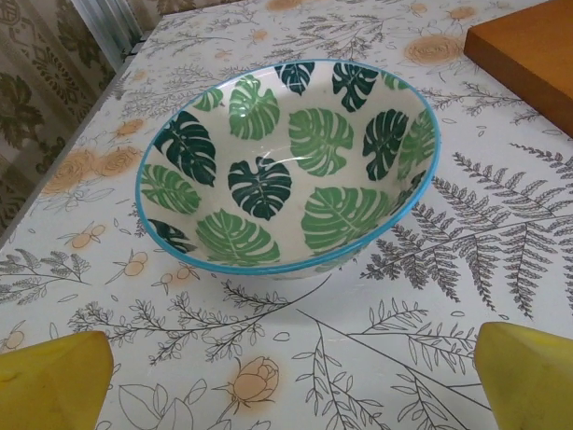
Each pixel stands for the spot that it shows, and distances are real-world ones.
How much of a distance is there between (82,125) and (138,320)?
0.242 metres

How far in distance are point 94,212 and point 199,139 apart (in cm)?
9.9

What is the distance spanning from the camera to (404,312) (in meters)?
0.150

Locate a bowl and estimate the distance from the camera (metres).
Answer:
(286, 166), 0.202 metres

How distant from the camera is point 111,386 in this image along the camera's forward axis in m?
0.156

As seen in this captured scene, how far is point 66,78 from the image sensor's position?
1.261 ft

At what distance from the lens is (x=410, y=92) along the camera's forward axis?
0.498 feet

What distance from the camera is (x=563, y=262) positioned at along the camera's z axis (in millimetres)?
149

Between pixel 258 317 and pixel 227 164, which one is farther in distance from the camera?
pixel 227 164

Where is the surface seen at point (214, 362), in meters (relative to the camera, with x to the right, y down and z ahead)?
(-0.031, 0.062, 0.154)

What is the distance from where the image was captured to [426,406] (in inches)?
5.04

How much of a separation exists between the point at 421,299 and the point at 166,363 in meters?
0.113

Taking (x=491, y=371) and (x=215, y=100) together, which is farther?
(x=215, y=100)

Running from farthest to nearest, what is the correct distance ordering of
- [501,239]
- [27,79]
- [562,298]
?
[27,79]
[501,239]
[562,298]

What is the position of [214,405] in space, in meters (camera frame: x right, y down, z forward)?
(-0.029, 0.075, 0.143)

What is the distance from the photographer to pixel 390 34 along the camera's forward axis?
289 mm

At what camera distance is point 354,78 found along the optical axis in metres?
0.174

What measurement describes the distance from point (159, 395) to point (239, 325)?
0.043 meters
